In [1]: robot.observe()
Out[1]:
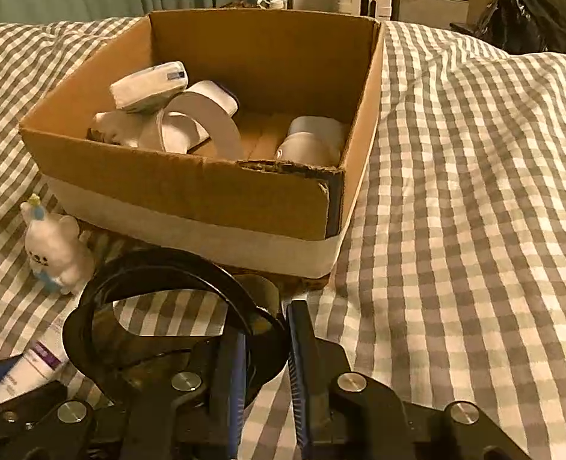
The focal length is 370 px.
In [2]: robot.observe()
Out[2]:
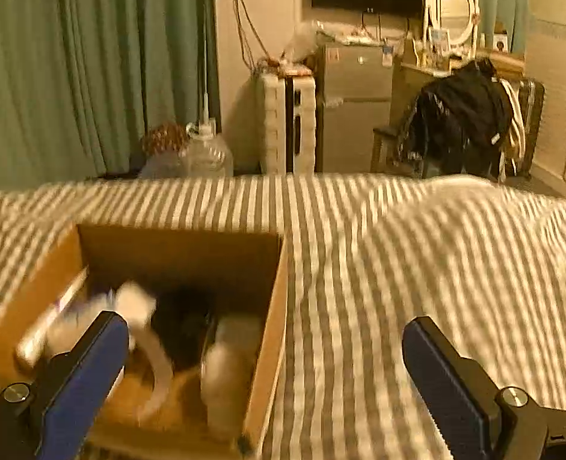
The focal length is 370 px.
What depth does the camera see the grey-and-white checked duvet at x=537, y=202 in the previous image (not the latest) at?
21.1cm

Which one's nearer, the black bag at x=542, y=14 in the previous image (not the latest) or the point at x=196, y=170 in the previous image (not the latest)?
The point at x=196, y=170 in the previous image (not the latest)

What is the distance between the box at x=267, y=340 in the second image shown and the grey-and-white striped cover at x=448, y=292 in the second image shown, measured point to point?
18.4cm

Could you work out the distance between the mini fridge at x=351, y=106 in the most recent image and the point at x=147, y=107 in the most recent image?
124.0cm

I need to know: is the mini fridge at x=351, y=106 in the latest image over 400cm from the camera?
No

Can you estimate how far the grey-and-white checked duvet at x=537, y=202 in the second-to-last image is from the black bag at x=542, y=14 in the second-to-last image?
116.3cm

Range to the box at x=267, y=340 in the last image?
24.0cm

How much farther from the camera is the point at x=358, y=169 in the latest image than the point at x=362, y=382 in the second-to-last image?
193.8cm

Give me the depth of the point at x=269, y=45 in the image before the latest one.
29.0cm

